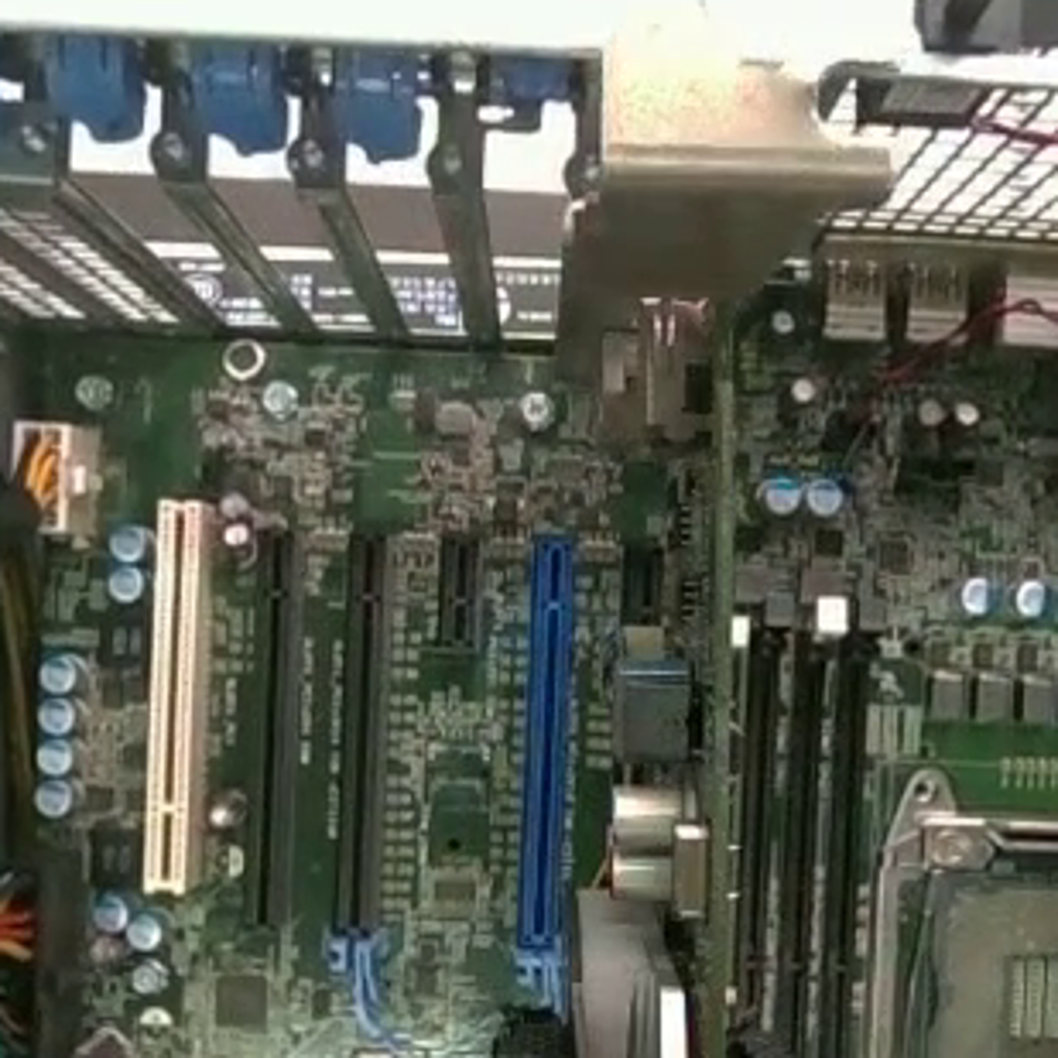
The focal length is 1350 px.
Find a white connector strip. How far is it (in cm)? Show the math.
Position in the image: (179, 525)
Edge pixels: (171, 892), (186, 502)
Size in pixels = √((186 − 171)² + (892 − 502)²) = 390 px
Physical size ≈ 8.5 cm
Depth = focal length × physical size ÷ size in pixels = 1350 × 8.5 ÷ 390 = 29.4 cm
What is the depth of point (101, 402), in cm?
30.2
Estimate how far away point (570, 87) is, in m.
0.191
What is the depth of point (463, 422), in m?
0.305
